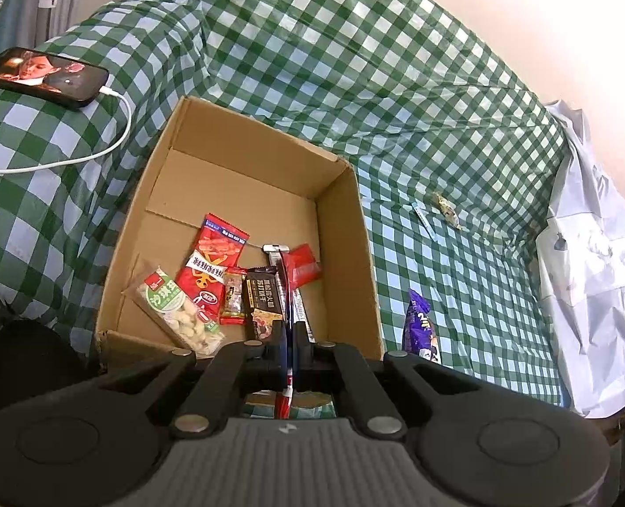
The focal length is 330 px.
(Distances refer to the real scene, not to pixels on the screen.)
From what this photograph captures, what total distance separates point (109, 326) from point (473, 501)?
29.6cm

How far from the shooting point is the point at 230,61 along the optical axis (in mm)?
604

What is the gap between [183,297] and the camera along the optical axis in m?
0.316

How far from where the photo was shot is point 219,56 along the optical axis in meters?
0.592

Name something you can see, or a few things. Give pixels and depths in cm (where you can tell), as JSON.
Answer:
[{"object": "dark chocolate bar", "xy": [263, 303], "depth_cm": 38.3}, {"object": "red snack packet", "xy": [209, 263], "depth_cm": 37.9}, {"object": "white cable", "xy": [82, 159]}, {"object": "red wrapper", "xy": [305, 263], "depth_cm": 44.8}, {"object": "phone", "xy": [46, 78], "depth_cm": 22.0}, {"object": "small candy bar", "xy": [233, 296], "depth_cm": 36.7}]

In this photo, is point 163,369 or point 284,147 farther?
point 284,147

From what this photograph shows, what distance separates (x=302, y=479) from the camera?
0.045 meters

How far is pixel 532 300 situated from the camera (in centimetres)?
89.4

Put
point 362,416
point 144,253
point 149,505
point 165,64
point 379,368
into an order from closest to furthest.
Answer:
point 149,505 → point 362,416 → point 379,368 → point 144,253 → point 165,64

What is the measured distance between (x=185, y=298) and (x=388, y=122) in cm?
63.2

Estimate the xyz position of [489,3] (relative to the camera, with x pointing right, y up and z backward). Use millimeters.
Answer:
(503, 678, -602)

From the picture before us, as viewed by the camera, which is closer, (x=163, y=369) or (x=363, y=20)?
(x=163, y=369)

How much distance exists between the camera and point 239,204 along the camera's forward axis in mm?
465

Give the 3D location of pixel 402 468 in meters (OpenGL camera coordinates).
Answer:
(0.016, -0.038, -0.047)

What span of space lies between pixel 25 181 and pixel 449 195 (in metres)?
0.922

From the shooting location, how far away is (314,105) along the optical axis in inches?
27.26

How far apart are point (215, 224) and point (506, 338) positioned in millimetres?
739

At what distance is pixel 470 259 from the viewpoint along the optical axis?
0.801m
